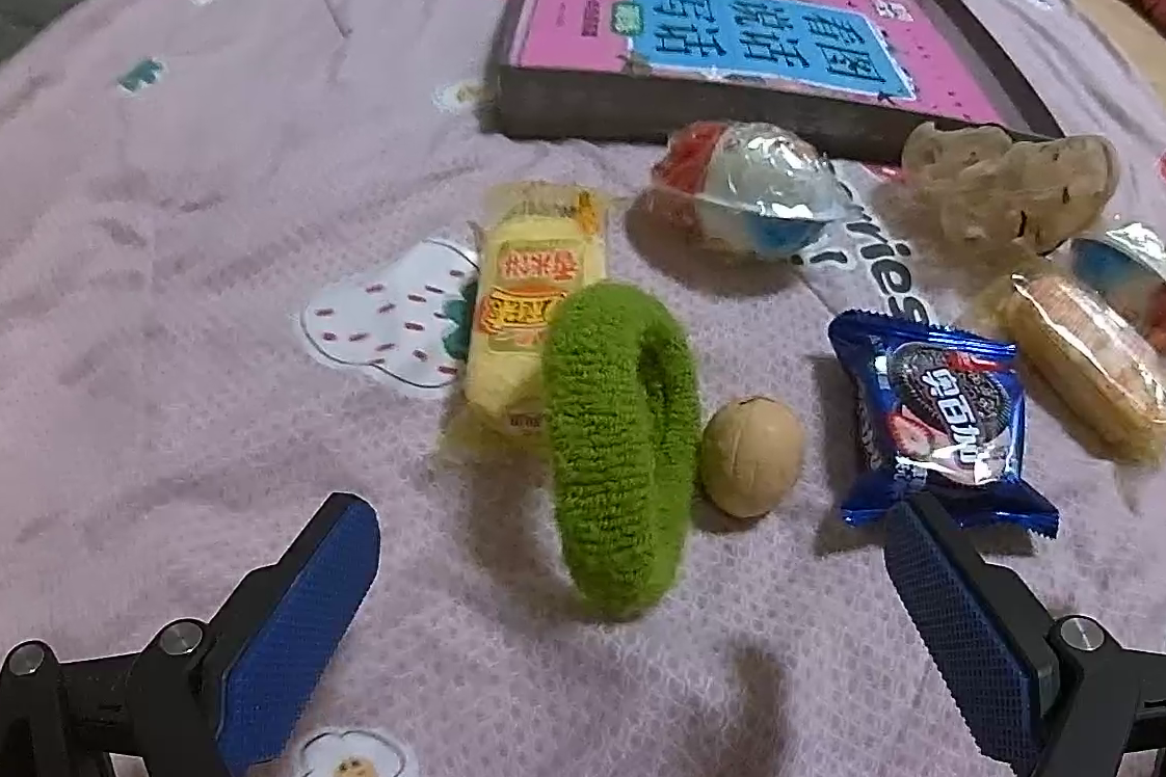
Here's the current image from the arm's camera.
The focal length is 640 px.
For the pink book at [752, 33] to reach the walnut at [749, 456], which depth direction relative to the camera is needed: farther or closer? closer
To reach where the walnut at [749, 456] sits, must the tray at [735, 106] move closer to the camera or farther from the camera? closer
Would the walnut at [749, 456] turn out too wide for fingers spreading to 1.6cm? yep
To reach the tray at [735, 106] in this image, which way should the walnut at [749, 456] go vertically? up
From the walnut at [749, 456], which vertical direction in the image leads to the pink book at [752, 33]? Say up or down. up
